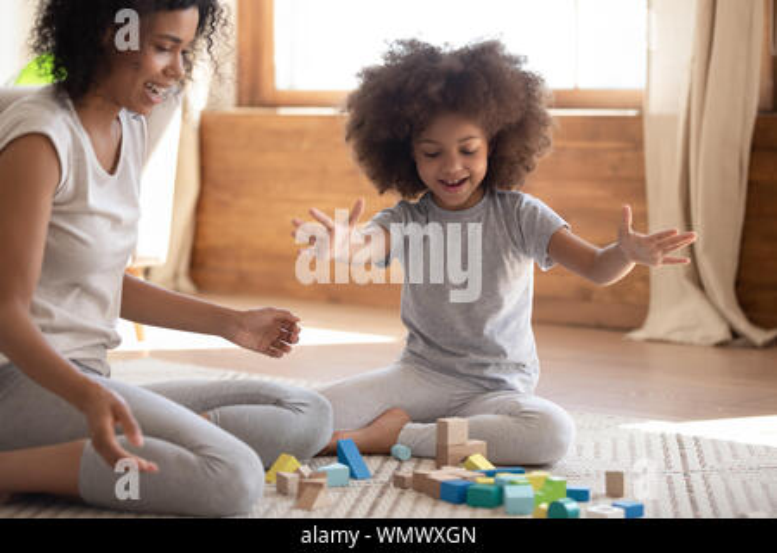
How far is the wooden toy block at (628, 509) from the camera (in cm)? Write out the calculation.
Opposite edges: (612, 504), (644, 504)
Physical size ≈ 4.4 cm
Size in the image = 644 − 612 = 32 px
Focal length ≈ 2190 px
Distance from the camera = focal length × physical size ÷ size in the image = 2190 × 4.4 ÷ 32 = 301.1 cm
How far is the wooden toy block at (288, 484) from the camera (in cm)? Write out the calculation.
Opposite edges: (275, 484), (298, 484)
Physical size ≈ 3.3 cm
Size in the image = 298 − 275 = 23 px
Distance from the camera = focal length × physical size ÷ size in the image = 2190 × 3.3 ÷ 23 = 314.2 cm
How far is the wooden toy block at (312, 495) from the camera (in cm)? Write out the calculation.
Opposite edges: (295, 496), (329, 496)
Physical size ≈ 4.7 cm
Size in the image = 329 − 295 = 34 px
Distance from the camera = focal length × physical size ÷ size in the image = 2190 × 4.7 ÷ 34 = 302.7 cm
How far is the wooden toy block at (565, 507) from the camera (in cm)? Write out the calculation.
Opposite edges: (547, 509), (580, 509)
Physical size ≈ 4.5 cm
Size in the image = 580 − 547 = 33 px
Distance from the camera = focal length × physical size ÷ size in the image = 2190 × 4.5 ÷ 33 = 298.6 cm
